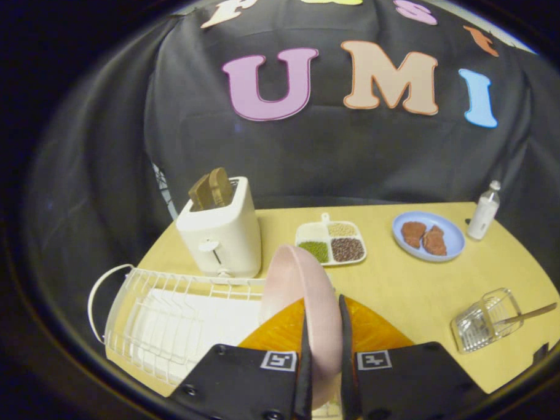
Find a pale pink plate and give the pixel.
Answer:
(302, 286)

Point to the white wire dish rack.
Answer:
[175,311]

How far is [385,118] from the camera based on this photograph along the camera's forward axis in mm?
530

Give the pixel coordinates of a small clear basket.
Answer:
(484, 324)

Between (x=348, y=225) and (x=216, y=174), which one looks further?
(x=348, y=225)

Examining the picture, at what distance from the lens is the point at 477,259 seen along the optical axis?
30.2 centimetres

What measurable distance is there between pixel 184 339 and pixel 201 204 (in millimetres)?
286

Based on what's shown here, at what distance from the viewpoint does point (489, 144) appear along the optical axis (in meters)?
0.423

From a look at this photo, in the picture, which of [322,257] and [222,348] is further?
[322,257]

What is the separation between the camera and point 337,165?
2.156 feet

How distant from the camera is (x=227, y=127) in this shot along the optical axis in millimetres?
640

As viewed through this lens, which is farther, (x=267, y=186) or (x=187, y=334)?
(x=267, y=186)

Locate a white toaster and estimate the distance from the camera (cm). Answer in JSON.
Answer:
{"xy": [222, 235], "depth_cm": 31.3}

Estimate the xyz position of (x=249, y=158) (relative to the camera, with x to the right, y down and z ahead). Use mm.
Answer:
(-116, -207, 697)

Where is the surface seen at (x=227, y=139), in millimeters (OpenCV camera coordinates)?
(-200, -283, 666)

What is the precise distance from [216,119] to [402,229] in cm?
71.8

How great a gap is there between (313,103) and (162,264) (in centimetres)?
68.6

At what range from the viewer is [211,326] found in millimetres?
279

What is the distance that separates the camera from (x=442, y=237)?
1.285 ft

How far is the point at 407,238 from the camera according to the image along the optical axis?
40.8 centimetres

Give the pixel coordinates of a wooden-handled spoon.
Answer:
(528, 315)

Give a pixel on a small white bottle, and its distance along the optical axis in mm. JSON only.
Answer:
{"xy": [485, 213], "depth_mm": 308}

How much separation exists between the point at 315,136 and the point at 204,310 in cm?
62.6
